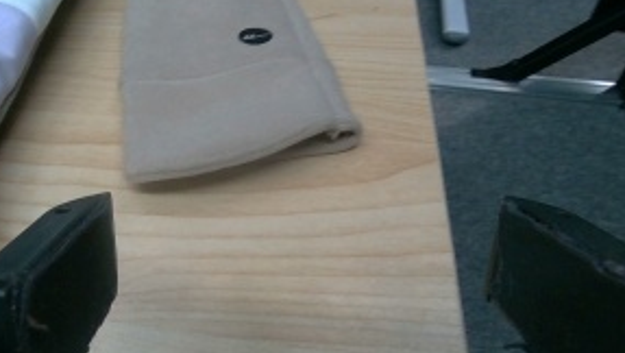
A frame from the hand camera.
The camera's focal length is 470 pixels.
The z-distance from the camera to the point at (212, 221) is 150 millimetres.
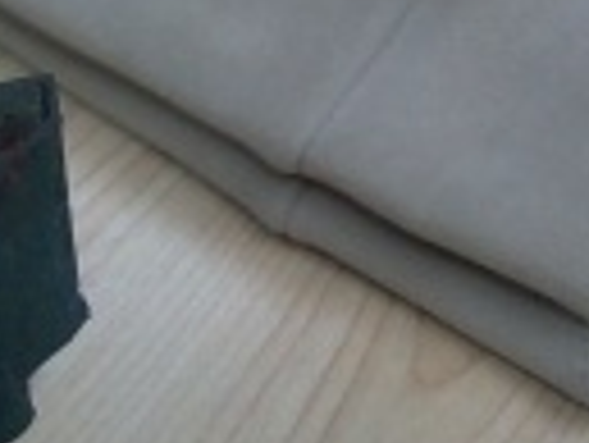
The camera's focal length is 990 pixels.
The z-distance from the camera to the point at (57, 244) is 91 millimetres.
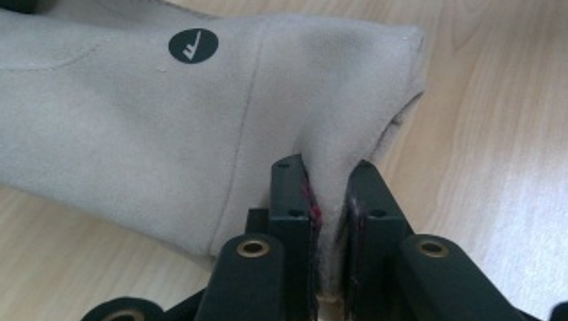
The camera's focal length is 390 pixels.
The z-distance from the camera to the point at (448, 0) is 238 millimetres.
